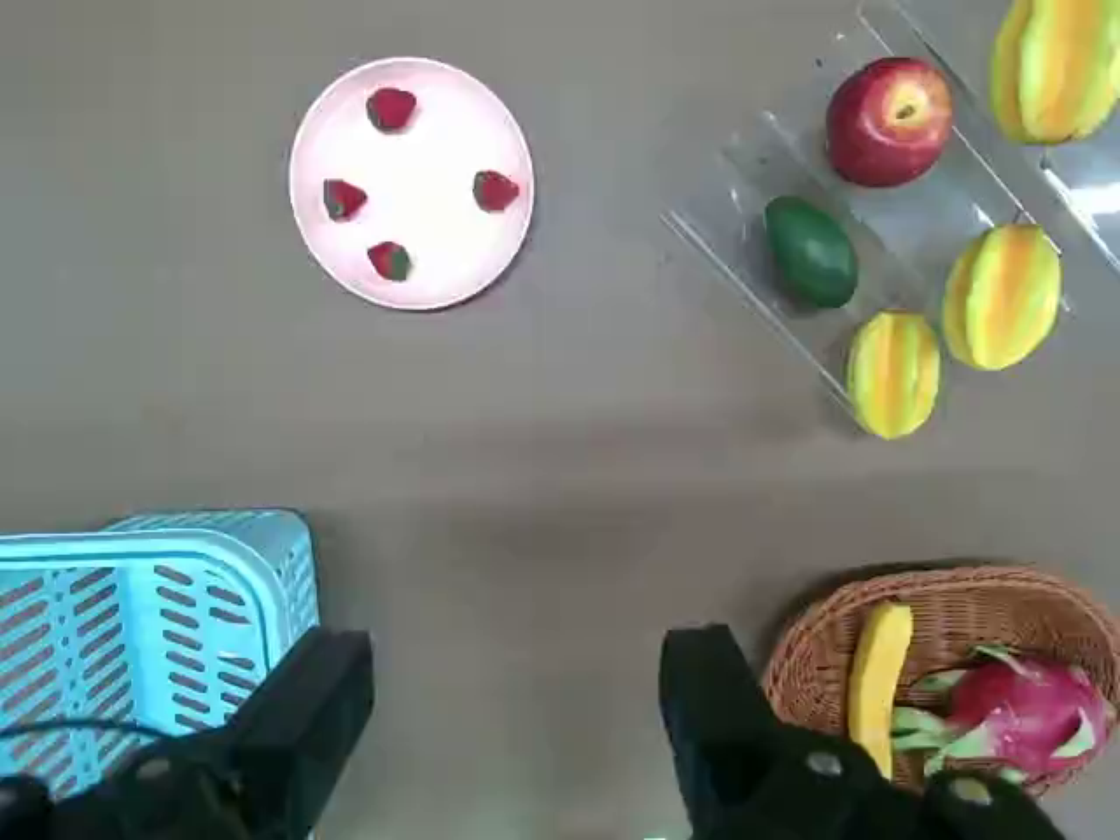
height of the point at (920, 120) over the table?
16.1 centimeters

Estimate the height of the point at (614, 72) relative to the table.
0.0 centimeters

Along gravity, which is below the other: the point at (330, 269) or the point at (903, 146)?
The point at (330, 269)

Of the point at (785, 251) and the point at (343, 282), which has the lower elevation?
The point at (343, 282)

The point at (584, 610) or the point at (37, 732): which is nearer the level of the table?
The point at (584, 610)

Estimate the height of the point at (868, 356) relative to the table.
7.6 centimeters

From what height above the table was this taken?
60.6 centimeters

